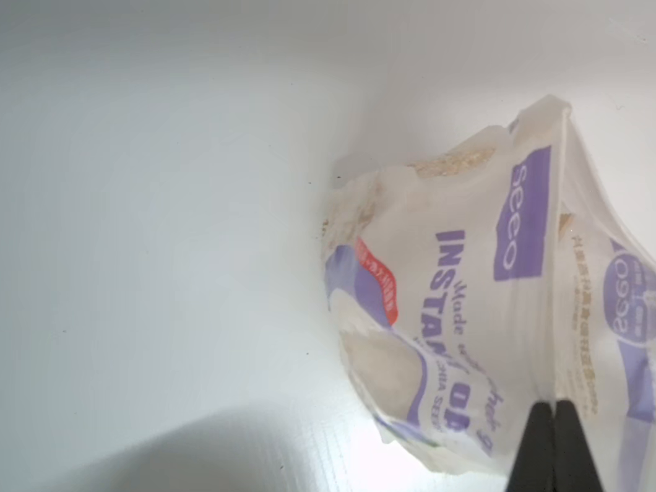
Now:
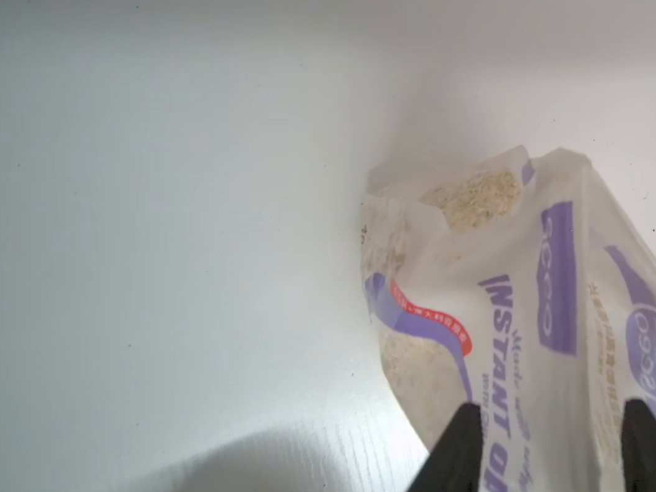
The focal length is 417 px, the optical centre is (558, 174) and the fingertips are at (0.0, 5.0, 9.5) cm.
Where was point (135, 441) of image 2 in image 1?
[75, 430]
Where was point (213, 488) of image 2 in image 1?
[159, 474]
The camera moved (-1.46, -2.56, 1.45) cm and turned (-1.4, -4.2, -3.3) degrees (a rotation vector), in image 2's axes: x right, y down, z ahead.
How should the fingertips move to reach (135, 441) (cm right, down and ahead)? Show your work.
In image 1: (75, 430)
Lens distortion: small
With the camera's turn undone = (75, 430) rotated by (1.4, 4.2, 3.3) degrees = (135, 373)
Disparity in y = 373 - 441 = -68 px
Pixels from centre = 373 - 174 = 199 px
Depth = (focal length * move down - pixels from centre * move ahead) / disparity = (417 * (-2.56) - 199 * 1.45) / (-68) = (-1067.52 - 288.55) / (-68) = -1356.07 / (-68) = 19.9 cm
Right of the camera: about -20.3 cm
Down from the camera: about 11.9 cm
From the fingertips = (right, down, depth) - fingertips = (-20.3, 11.9, 19.9) - (0.0, 5.0, 9.5) = (-20.3, 6.9, 10.4) cm
Is that point where the fingertips would close? no
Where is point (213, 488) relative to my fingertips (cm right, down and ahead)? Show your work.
In image 1: (159, 474)
Lens distortion: small
With the camera's turn undone = (159, 474) rotated by (1.4, 4.2, 3.3) degrees = (205, 420)
Disparity in y = 420 - 488 = -68 px
Pixels from centre = 420 - 174 = 246 px
Depth = (focal length * move down - pixels from centre * move ahead) / disparity = (417 * (-2.56) - 246 * 1.45) / (-68) = (-1067.52 - 356.7) / (-68) = -1424.22 / (-68) = 20.9 cm
Right of the camera: about -17.4 cm
Down from the camera: about 14.8 cm
From the fingertips = (right, down, depth) - fingertips = (-17.4, 14.8, 20.9) - (0.0, 5.0, 9.5) = (-17.4, 9.8, 11.4) cm
Is that point where the fingertips would close? no
